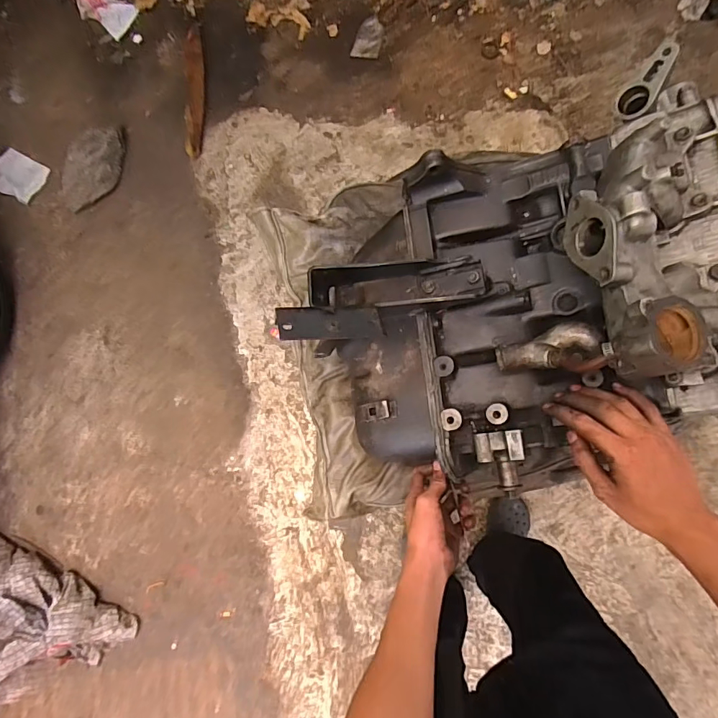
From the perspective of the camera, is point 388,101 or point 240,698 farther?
point 388,101

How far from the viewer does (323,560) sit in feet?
3.940

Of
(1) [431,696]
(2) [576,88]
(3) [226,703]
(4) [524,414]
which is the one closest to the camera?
(1) [431,696]

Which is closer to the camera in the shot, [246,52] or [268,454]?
[268,454]

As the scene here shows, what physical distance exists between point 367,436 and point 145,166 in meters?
1.251

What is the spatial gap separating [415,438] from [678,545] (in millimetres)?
267

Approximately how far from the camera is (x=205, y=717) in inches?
44.42

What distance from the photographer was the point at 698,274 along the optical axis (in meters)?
0.443

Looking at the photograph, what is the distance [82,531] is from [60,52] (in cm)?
145.8

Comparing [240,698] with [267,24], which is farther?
[267,24]

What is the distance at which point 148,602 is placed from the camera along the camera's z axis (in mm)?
1179

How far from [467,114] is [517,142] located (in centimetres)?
16.4

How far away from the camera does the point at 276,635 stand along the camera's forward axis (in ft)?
3.796

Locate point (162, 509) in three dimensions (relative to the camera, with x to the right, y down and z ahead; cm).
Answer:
(-51.3, 39.4, 121.5)

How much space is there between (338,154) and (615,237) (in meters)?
1.102

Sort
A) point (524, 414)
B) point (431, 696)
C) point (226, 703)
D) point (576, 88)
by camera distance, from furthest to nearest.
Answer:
point (576, 88) > point (226, 703) > point (524, 414) > point (431, 696)

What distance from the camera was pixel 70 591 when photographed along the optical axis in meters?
1.154

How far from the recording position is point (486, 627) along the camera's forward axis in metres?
1.130

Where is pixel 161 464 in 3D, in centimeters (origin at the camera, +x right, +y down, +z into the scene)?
(-52.6, 28.1, 123.7)

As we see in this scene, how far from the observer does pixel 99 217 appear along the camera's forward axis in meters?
1.384

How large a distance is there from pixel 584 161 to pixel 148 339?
1.179 meters

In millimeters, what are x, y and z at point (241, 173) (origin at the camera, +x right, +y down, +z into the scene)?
(-343, -540, 1352)

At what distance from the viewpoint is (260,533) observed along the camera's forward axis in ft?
3.927
